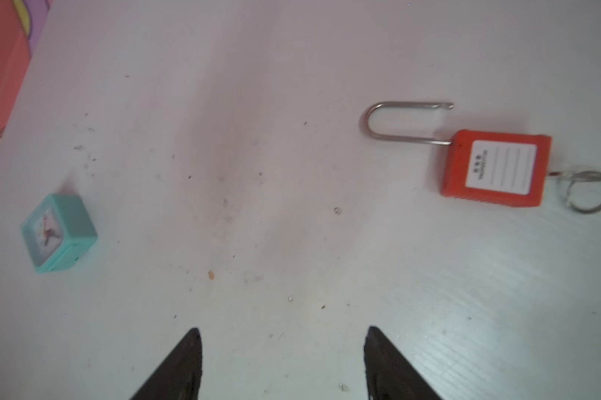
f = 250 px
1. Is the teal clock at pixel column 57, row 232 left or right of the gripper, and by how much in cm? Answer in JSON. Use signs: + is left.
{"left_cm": 23}
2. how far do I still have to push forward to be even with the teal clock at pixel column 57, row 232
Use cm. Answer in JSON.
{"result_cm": 16}
